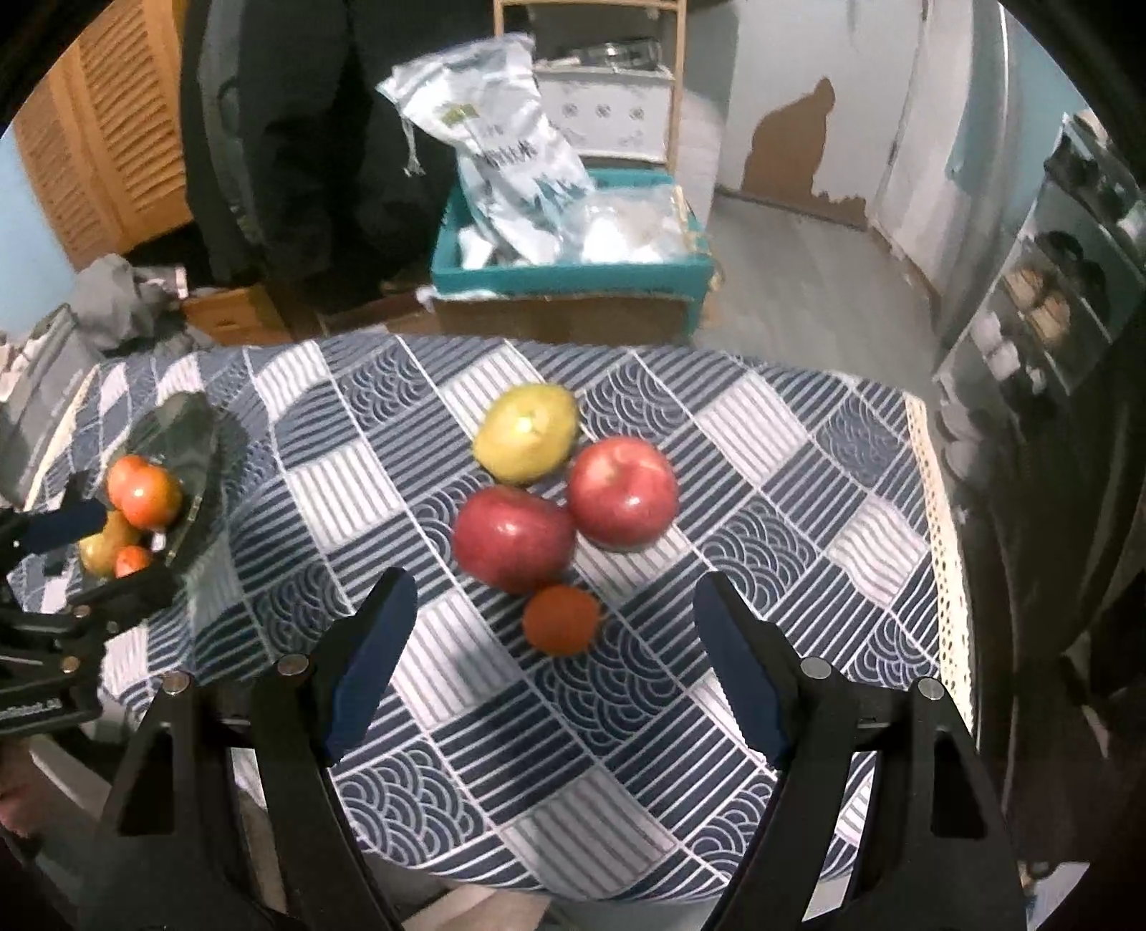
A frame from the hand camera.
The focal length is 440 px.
From where this photo was taken, how far away is the matte yellow pear?
A) 0.426 m B) 0.182 m C) 0.119 m D) 0.278 m
D)
Jaw opening for the small orange fruit?
A) 0.084 m B) 0.045 m C) 0.024 m
B)
Which one is less deep in the scene, the small orange fruit or the patterned cloth?
A) the patterned cloth B) the small orange fruit
B)
